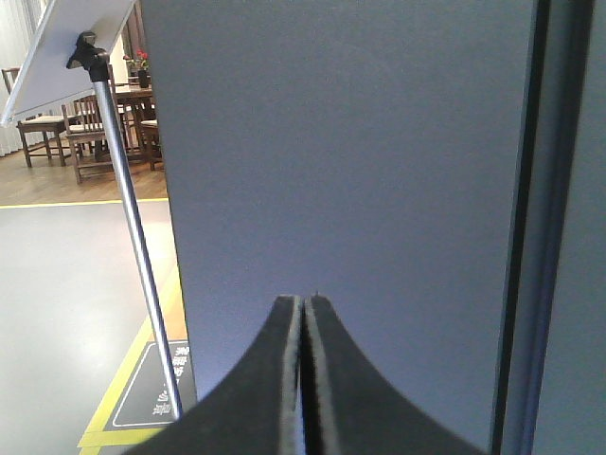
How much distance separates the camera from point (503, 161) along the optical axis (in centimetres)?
50.5

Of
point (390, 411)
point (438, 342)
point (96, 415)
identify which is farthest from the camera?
point (96, 415)

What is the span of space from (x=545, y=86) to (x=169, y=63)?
375 mm

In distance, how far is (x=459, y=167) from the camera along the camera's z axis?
1.676ft

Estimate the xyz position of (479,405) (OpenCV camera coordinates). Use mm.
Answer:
(231, 252, 620)

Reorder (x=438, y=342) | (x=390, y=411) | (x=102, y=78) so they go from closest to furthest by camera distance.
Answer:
(x=390, y=411) < (x=438, y=342) < (x=102, y=78)

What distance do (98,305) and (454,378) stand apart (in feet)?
5.970

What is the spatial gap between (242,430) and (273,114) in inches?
17.67

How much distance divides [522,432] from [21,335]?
1.932 meters

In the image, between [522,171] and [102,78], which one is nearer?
[522,171]

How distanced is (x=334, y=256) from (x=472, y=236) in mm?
158

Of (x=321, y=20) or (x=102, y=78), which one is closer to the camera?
(x=321, y=20)

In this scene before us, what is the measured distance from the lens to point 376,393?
0.246ft

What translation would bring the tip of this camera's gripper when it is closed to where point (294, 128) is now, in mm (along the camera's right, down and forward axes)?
(-9, -120, 375)

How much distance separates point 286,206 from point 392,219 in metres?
0.121

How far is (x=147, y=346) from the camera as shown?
1.760 m

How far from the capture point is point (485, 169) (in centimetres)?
51.0

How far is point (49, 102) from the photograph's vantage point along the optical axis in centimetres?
64.2

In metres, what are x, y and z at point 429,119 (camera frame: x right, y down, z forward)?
(0.133, -0.098, 0.494)

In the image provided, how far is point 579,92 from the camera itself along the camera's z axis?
0.471m

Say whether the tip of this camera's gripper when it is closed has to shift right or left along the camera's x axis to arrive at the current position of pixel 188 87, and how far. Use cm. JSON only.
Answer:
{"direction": "left", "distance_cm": 11.7}

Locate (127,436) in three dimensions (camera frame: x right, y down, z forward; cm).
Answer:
(-51.1, 64.8, 137.4)

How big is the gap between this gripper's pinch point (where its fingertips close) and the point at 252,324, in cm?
45.9

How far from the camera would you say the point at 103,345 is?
1792 millimetres

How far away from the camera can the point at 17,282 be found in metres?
2.347

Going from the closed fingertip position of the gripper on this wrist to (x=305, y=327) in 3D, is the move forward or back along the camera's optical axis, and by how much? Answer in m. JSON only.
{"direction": "back", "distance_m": 0.022}
